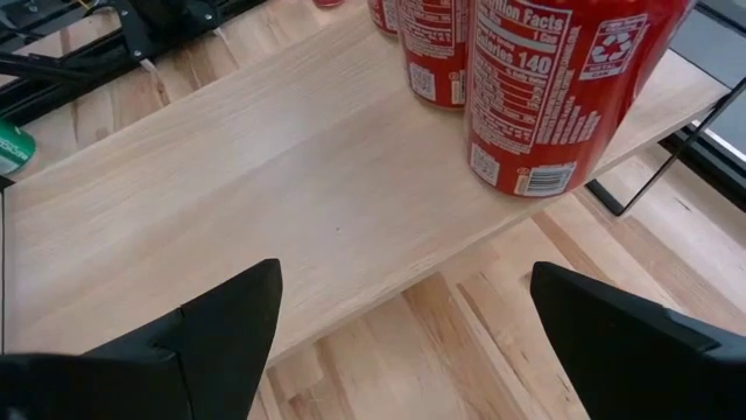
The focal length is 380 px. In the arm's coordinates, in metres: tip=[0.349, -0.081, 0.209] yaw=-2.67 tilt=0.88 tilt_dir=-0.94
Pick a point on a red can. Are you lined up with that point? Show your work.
Red can: at (548, 95)
Spot straight below the gripper: (448, 363)
Gap right in the image ~ 0.045 m
Gap up in the image ~ 0.052 m
Image right, in the arm's axes = (cos(yaw), sin(yaw)) = (cos(-2.67), sin(-2.67)) = (-0.891, -0.454)
Image up, in the arm's axes = (-sin(yaw), cos(yaw)) = (0.454, -0.891)
Move = gap right * image right + gap up * image up = 0.045 * (-0.891, -0.454) + 0.052 * (0.454, -0.891) = (-0.016, -0.067) m
Target = tip + move = (0.349, -0.081) + (-0.016, -0.067) = (0.333, -0.148) m
Distance to move = sqrt((-0.016)**2 + (-0.067)**2) = 0.069 m
Lined up (within 0.02 m)? 0.069 >= 0.02, so no
